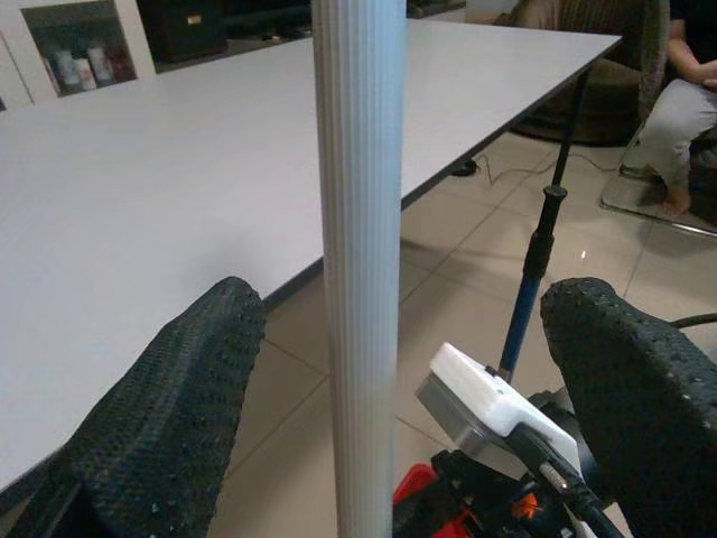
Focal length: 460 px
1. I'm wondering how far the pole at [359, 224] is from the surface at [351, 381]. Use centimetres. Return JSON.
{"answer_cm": 4.0}
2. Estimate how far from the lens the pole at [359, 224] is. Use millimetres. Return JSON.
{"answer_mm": 90}
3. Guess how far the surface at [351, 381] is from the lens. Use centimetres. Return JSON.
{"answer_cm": 10.8}
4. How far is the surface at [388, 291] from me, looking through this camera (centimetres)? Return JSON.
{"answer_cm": 9.8}
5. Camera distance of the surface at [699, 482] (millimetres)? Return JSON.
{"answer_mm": 61}
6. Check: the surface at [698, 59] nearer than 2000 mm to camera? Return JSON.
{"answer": true}
